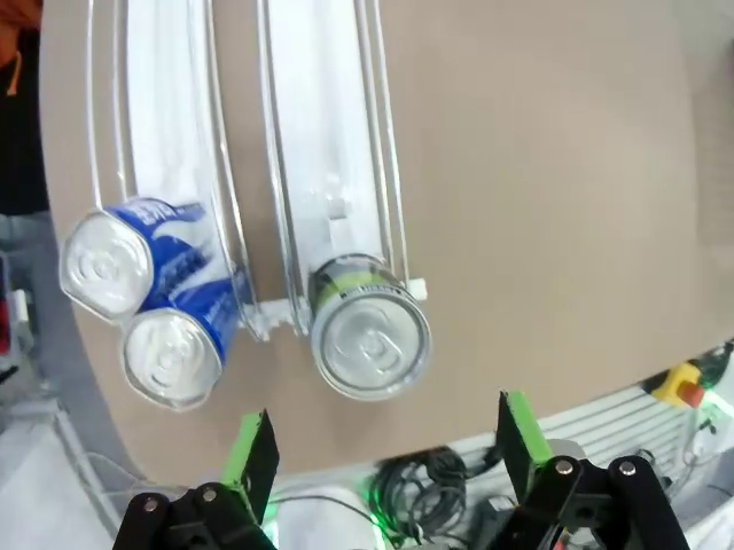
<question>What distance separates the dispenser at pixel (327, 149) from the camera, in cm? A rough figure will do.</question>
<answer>About 29 cm from the camera.</answer>
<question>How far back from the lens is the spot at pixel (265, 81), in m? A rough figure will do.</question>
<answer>Around 0.27 m.</answer>
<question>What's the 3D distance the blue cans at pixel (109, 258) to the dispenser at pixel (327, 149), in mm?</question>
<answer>It comes to 183 mm.</answer>
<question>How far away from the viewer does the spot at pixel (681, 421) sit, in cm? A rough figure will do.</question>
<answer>66 cm from the camera.</answer>
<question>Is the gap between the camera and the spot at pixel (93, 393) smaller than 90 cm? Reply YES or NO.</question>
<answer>NO</answer>
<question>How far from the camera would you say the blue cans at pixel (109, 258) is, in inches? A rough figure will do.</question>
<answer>Approximately 6 in.</answer>
